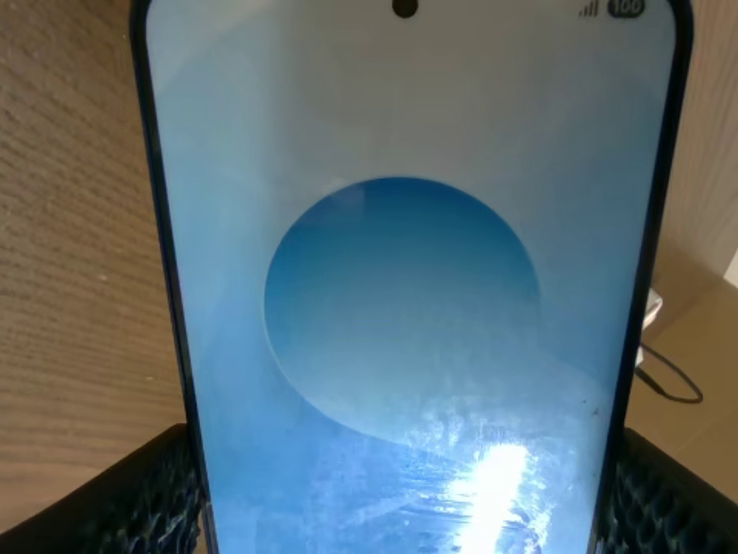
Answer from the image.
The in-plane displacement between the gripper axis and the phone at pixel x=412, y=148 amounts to 0 in to the right and 2 in up.
